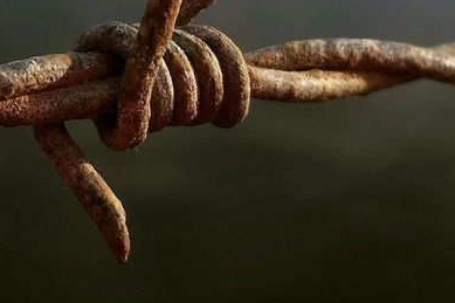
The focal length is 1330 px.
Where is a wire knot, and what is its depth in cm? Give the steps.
Position in the image: (176, 82)
Edge pixels: (76, 50), (249, 81)
Size in the image = sqrt((249 - 76)**2 + (81 - 50)**2) = 176 px
True size ~ 1.4 cm
Depth = focal length * true size / size in the image = 1330 * 1.4 / 176 = 10.6 cm
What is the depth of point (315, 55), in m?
0.110
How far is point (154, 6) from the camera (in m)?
0.091
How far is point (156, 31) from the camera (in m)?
0.093
